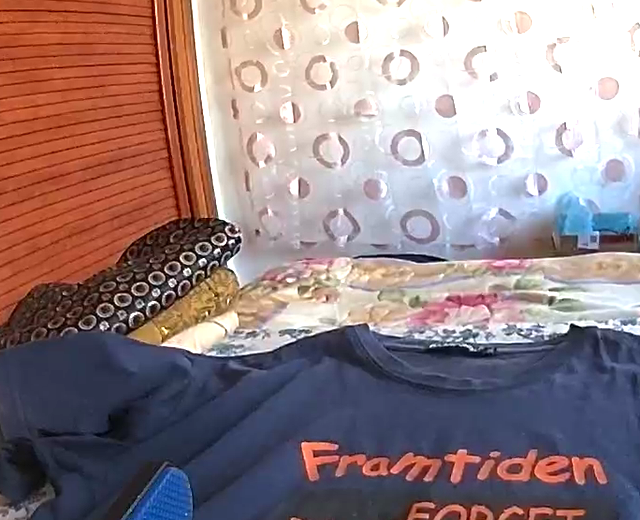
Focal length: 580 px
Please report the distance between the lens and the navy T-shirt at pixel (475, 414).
approximately 36.9 cm
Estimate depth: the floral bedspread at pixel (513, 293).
approximately 128.0 cm
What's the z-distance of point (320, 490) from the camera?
approximately 32.4 cm
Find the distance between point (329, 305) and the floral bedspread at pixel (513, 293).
approximately 43.2 cm
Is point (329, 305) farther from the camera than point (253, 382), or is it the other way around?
point (329, 305)
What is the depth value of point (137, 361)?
approximately 45.0 cm
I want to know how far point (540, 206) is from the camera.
approximately 202.8 cm
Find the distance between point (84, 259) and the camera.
approximately 115.0 cm
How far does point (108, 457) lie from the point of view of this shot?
approximately 38.3 cm
